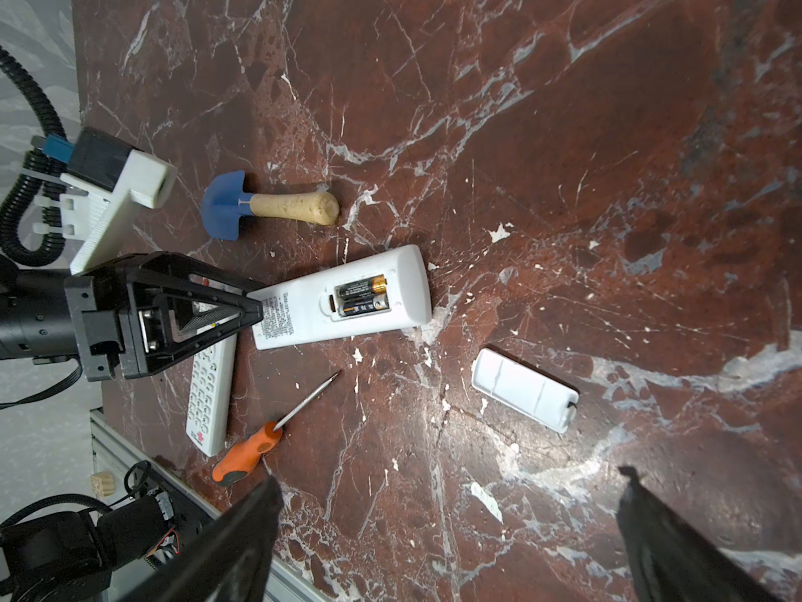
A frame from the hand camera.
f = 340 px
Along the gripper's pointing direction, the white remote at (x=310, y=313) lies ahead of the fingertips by 16.7 centimeters.
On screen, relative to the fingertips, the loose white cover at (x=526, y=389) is higher.
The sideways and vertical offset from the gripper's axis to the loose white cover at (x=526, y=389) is 4.9 centimeters to the right and 4.3 centimeters down.
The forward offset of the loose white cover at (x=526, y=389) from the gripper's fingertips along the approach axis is 9.3 centimeters.
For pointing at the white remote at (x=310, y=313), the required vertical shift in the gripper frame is down.
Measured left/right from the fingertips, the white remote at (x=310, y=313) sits 10.0 centimeters to the left.
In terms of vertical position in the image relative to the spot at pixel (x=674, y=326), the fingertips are further down.
